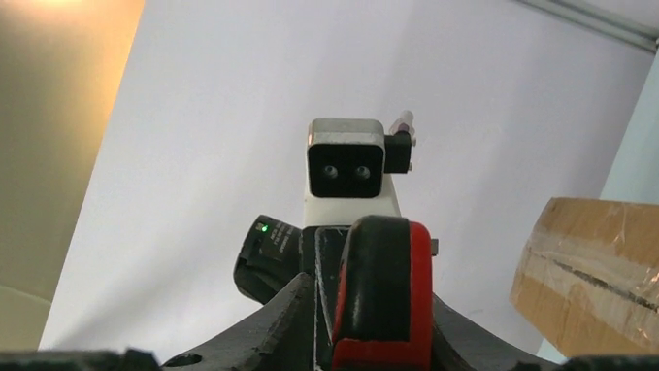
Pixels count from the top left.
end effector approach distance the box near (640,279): 2.8in.
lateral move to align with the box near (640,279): Right 7.5in.
